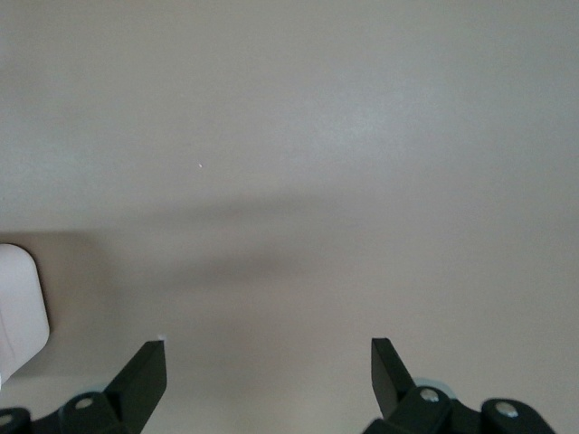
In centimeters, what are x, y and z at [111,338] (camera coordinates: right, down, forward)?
(-31.2, 20.9, 60.3)

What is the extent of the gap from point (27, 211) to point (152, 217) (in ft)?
0.69

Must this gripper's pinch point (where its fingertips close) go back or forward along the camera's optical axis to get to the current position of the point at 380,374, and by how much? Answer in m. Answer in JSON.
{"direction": "back", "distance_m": 0.020}

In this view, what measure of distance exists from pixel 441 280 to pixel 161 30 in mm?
579

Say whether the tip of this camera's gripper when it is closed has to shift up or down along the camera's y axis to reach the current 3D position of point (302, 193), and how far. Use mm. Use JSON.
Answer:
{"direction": "up", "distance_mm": 99}

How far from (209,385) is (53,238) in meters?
0.36

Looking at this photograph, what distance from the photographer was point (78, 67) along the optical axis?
530mm

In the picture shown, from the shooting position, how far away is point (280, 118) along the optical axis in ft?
1.74

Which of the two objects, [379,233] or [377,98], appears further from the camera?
[379,233]

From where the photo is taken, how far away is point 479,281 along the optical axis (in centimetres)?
55.7

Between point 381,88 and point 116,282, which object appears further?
point 116,282

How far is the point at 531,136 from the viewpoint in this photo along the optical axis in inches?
20.35

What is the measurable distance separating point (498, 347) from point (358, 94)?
1.541 feet

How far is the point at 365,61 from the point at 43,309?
2.138 ft

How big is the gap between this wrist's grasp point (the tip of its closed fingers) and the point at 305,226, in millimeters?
396

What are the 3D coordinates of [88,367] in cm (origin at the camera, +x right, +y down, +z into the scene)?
(-36.0, 26.4, 61.4)

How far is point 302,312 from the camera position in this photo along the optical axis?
1.902 ft

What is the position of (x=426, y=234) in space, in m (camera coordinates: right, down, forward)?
(0.212, 0.025, 0.549)

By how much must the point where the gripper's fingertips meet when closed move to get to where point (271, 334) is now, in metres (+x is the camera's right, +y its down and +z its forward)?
(-0.023, 0.137, 0.425)

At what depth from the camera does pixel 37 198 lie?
56.7 cm

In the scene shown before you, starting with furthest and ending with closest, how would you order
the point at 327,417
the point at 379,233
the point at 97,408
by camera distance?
1. the point at 327,417
2. the point at 379,233
3. the point at 97,408

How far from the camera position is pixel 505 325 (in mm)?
567

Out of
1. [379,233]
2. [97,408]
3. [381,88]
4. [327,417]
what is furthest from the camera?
[327,417]

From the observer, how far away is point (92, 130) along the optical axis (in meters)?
0.55

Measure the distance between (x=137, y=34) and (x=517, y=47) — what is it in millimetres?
556

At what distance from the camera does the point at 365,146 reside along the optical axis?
53.1cm

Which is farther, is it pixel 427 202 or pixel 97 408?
pixel 427 202
